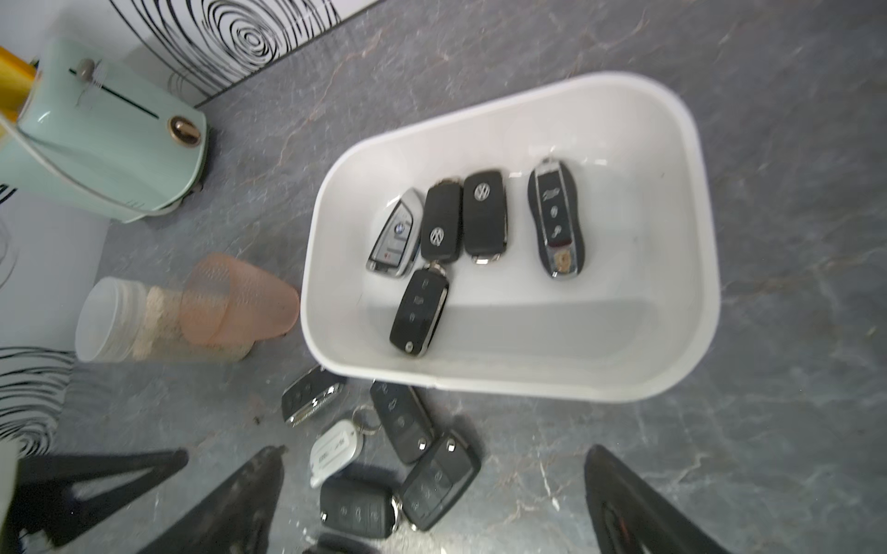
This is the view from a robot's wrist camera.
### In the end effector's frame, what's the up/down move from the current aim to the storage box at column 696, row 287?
up 2.2 cm

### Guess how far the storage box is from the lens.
about 13.9 cm

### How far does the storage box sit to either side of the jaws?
right 11.6 cm

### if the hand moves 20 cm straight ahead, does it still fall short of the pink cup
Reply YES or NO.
NO

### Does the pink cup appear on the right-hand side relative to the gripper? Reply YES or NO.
NO

